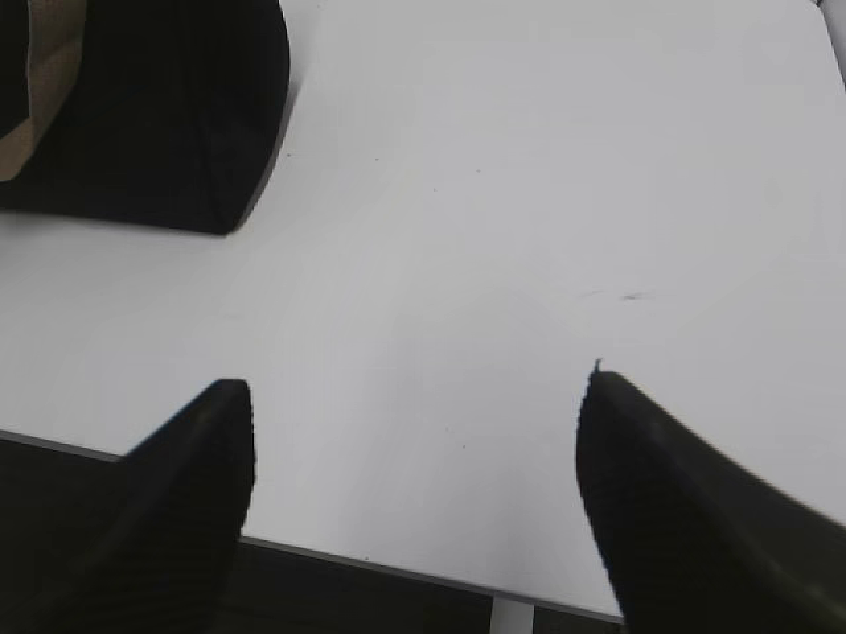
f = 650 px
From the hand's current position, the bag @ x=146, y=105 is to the left.
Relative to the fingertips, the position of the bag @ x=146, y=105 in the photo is higher.
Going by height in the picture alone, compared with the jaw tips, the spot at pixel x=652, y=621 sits lower.
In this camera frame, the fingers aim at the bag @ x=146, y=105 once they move up.
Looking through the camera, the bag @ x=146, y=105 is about 35 cm away.
